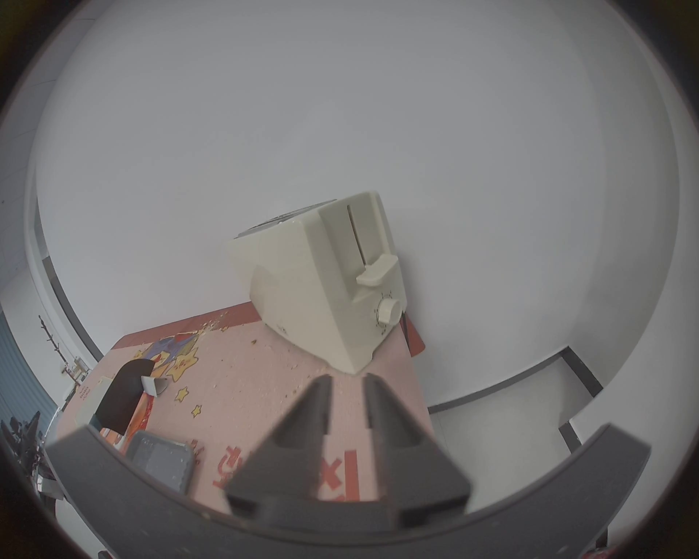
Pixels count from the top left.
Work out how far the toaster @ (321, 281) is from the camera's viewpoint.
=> 14 cm
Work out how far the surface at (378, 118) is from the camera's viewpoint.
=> 26 cm
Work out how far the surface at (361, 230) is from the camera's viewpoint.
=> 17 cm
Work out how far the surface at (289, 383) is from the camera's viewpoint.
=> 20 cm
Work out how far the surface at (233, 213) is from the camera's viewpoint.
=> 34 cm
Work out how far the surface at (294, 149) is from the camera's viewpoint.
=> 29 cm
